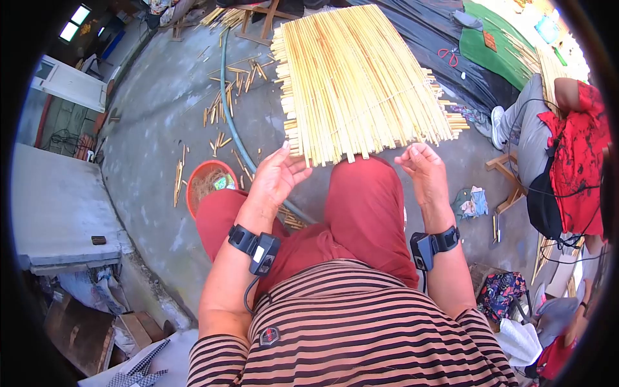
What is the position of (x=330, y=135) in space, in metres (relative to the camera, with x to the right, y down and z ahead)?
(0.032, -0.113, 0.380)

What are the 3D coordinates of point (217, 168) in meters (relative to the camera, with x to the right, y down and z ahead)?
(-0.400, -0.103, 0.746)

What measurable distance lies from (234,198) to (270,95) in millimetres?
637

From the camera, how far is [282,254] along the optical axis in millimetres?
424

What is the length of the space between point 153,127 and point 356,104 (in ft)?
4.207

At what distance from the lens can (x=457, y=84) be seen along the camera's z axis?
2.227 ft

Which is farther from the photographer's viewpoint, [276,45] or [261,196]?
[276,45]

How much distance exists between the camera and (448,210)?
0.909ft

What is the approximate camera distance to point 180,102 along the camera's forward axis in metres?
0.894

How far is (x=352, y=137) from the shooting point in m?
0.378

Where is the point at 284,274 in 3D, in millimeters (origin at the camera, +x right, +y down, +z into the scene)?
(-61, 167, 381)

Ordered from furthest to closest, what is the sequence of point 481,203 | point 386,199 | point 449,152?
point 449,152, point 481,203, point 386,199

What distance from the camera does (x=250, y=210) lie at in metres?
0.315

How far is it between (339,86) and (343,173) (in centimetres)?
22.4

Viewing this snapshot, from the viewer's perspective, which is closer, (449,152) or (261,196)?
(261,196)

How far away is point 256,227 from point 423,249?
10.81 inches

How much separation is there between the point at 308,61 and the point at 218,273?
54.0 cm

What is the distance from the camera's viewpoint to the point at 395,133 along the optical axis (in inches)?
15.09

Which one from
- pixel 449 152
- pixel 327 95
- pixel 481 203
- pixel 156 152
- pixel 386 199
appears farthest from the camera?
pixel 156 152

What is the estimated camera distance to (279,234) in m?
0.460

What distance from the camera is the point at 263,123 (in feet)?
2.603

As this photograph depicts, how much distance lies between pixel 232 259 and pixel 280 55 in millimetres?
565

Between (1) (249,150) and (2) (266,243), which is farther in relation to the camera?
(1) (249,150)
